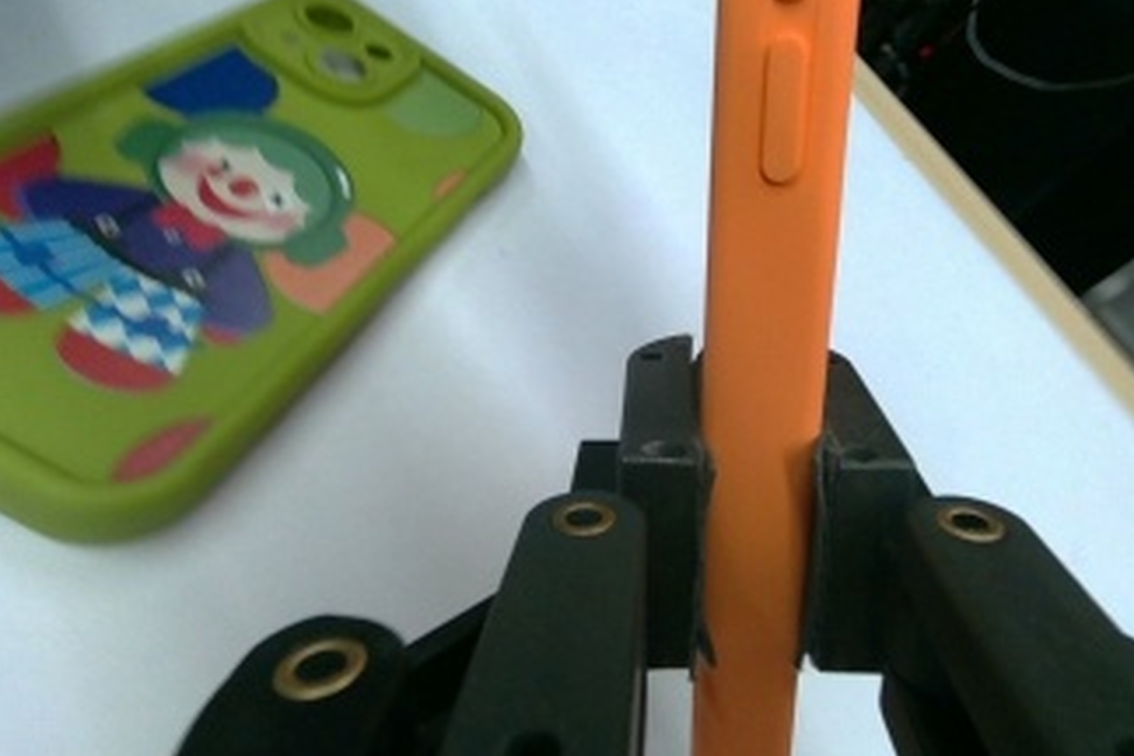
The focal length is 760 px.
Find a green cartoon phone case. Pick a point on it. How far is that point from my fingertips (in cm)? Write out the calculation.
Where the fingertips would meet: pixel (717, 387), depth: about 11.2 cm
Green cartoon phone case: pixel (176, 222), depth: about 15.0 cm
Forward = object depth - fingertip depth = 15.0 - 11.2 = 3.8 cm
Right of the fingertips: about -10.4 cm
Down from the fingertips: about -3.0 cm
Total distance = sqrt(forward^2 + right^2 + down^2) = sqrt(3.8^2 + (-10.4)^2 + (-3.0)^2) = 11.5 cm
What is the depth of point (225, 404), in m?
0.134
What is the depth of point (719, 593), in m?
0.083
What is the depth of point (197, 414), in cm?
13.1
